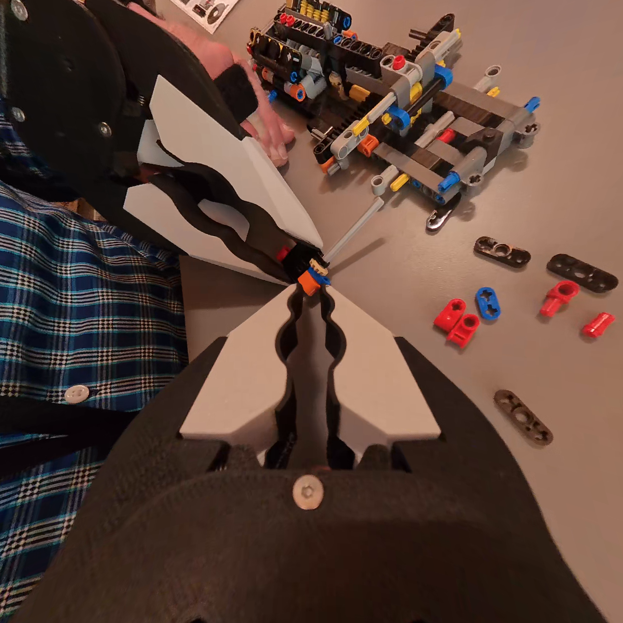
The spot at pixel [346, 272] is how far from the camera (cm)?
About 15.6 cm

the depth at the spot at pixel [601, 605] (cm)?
About 9.1 cm

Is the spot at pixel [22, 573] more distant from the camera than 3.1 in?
Yes

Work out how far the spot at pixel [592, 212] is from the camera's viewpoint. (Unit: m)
About 0.115 m

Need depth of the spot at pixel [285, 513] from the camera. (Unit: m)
About 0.047 m

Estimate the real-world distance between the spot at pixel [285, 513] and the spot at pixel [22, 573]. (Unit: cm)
About 16.4 cm

